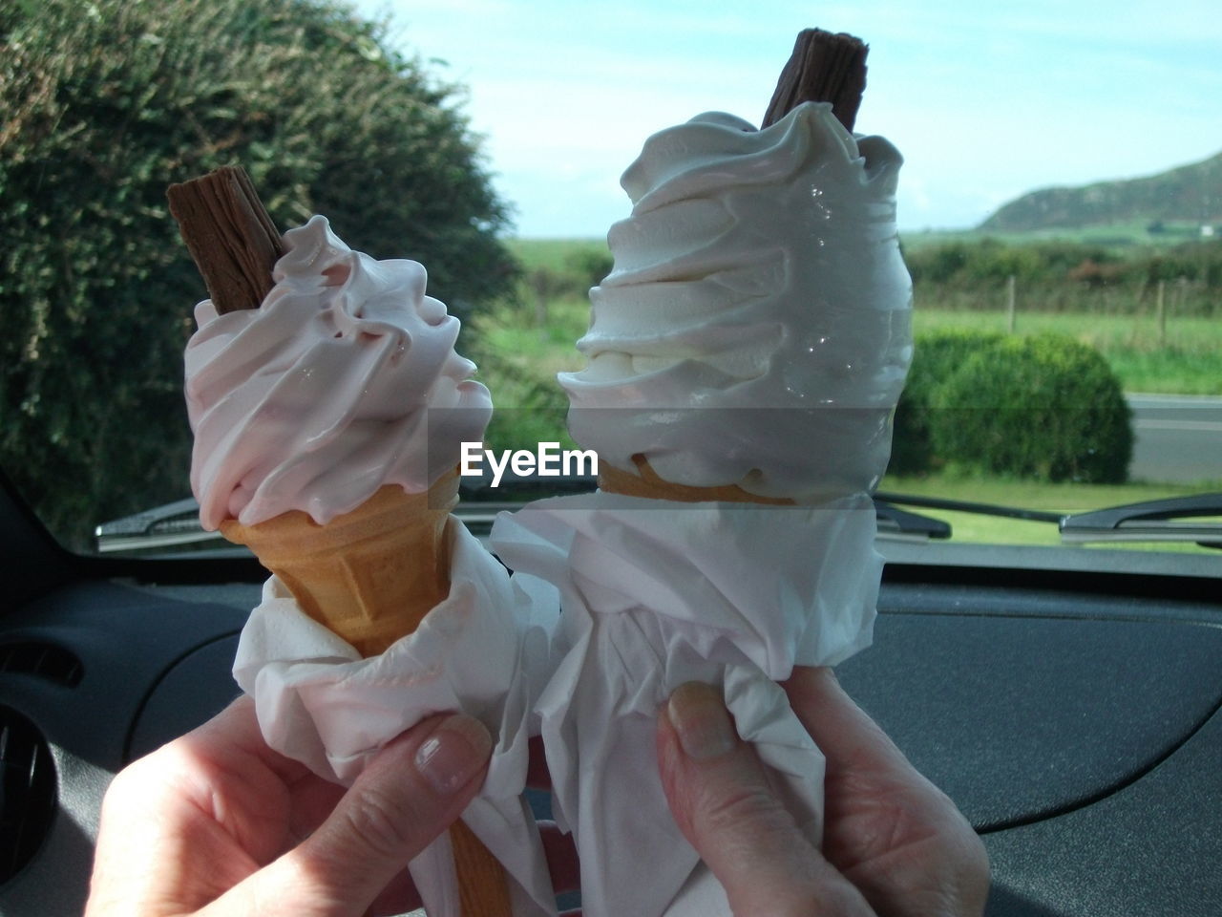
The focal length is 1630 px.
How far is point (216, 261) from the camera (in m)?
0.405
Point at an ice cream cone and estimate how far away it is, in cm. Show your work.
Position in the image: (363, 563)
Endpoints: (231, 541), (446, 558)
Apparent span = sqrt((446 - 231)**2 + (558 - 541)**2) = 216 px
Physical span ~ 5.4 cm
Depth = focal length * physical span / apparent span = 1630 * 5.4 / 216 = 40.8 cm
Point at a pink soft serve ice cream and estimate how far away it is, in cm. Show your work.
Position in the image: (326, 388)
Endpoints: (191, 474), (448, 314)
Apparent span = sqrt((448 - 191)**2 + (474 - 314)**2) = 303 px
Physical span ~ 7.4 cm
Depth = focal length * physical span / apparent span = 1630 * 7.4 / 303 = 39.8 cm
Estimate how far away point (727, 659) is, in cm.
39.9
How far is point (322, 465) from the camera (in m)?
0.393
